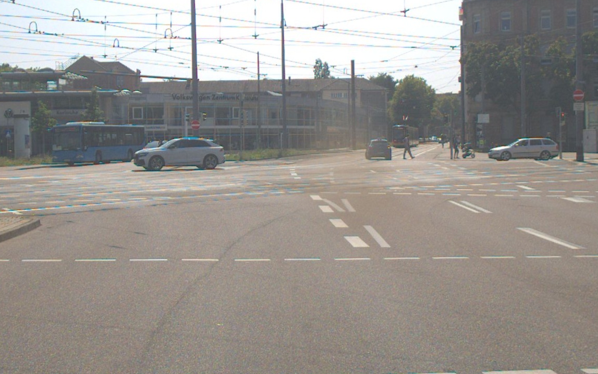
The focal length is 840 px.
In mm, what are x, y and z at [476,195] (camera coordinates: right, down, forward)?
(4846, 226, 23311)

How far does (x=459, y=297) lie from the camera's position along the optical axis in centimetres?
873

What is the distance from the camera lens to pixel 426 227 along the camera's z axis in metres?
15.8

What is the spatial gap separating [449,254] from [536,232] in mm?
3687

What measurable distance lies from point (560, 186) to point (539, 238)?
43.7 ft

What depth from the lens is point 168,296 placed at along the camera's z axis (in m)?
8.49

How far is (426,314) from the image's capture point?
7.82m

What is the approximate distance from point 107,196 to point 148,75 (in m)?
34.0

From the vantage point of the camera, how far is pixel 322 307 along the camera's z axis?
26.6ft

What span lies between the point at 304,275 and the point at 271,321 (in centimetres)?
270

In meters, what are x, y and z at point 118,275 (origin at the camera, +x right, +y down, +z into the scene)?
(-2.12, 0.99, 9.86)

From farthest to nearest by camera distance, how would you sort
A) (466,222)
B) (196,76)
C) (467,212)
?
1. (196,76)
2. (467,212)
3. (466,222)

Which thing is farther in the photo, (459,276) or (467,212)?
(467,212)

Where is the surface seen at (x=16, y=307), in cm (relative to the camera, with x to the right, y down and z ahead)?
(-265, 108, 782)

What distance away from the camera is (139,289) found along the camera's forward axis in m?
8.93

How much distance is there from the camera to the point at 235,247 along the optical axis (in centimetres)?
1273

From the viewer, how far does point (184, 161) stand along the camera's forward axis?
45073 millimetres

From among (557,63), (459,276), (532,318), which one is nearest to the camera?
(532,318)

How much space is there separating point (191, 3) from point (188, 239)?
43582 millimetres

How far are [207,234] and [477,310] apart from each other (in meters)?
7.09

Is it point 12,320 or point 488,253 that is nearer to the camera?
point 12,320

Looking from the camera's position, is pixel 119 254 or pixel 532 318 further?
pixel 119 254

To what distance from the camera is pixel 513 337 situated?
22.4ft
